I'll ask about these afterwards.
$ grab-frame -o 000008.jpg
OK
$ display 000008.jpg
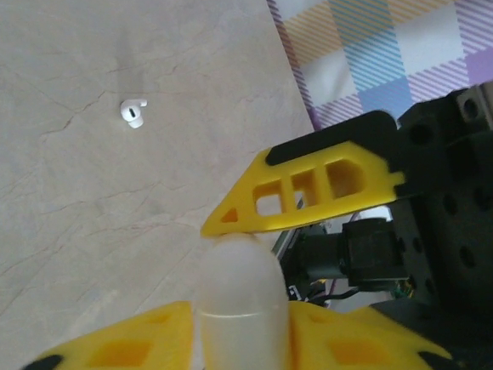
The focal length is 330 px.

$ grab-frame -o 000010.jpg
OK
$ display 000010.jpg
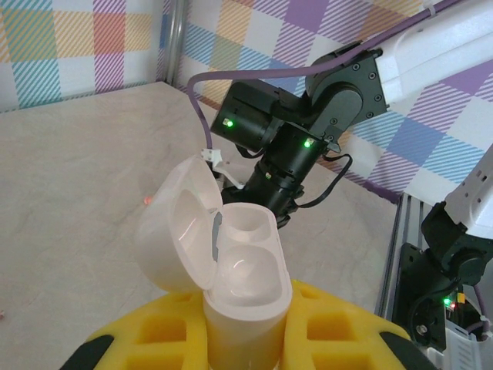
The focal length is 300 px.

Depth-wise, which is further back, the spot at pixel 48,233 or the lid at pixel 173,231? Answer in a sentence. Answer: Comparing how far the spot at pixel 48,233 and the lid at pixel 173,231 are from the camera, the farther is the spot at pixel 48,233.
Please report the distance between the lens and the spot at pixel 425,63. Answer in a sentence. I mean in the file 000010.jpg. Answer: From where the picture was taken, the spot at pixel 425,63 is about 10.5 inches away.
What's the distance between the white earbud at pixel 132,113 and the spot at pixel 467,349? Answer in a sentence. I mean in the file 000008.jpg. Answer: The spot at pixel 467,349 lies at a distance from the white earbud at pixel 132,113 of about 10.5 inches.
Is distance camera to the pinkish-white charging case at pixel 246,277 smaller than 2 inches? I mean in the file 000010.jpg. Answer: no
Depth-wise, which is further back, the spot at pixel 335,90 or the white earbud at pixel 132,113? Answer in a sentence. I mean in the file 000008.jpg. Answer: Between the spot at pixel 335,90 and the white earbud at pixel 132,113, the one lying at greater depth is the spot at pixel 335,90.
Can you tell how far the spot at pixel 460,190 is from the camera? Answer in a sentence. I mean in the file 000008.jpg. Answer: The photo places the spot at pixel 460,190 at a depth of 3.7 inches.
